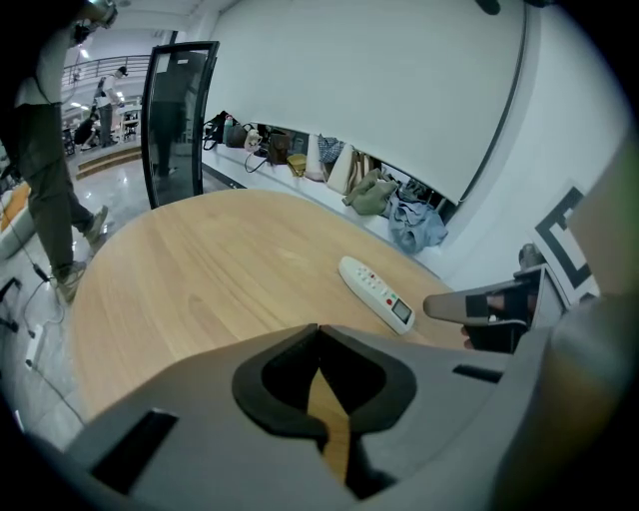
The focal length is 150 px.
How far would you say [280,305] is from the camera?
155 millimetres

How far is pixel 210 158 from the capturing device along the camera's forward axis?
1.286m

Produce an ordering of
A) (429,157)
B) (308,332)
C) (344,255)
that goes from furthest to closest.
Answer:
(429,157), (344,255), (308,332)

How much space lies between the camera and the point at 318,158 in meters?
0.735

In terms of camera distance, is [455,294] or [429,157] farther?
[429,157]

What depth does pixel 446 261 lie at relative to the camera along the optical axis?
62.2cm

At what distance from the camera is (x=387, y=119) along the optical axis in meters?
0.632

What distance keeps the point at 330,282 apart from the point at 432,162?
0.886 meters

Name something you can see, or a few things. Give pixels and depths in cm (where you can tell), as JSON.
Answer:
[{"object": "remote", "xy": [375, 292], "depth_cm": 18.5}, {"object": "person", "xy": [45, 169]}]

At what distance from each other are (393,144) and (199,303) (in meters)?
1.006

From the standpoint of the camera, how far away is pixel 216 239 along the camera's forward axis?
0.194 metres

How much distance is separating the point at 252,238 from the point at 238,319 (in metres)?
0.129

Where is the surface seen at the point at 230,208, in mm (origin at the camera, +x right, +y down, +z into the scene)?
(-172, -84, 260)

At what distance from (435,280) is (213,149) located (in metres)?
1.991

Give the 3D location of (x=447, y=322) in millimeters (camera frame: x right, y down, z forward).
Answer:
(230, 128, 209)

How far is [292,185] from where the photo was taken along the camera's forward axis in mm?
900

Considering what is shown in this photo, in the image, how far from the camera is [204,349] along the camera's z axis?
9.6 cm

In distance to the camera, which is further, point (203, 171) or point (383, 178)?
point (203, 171)
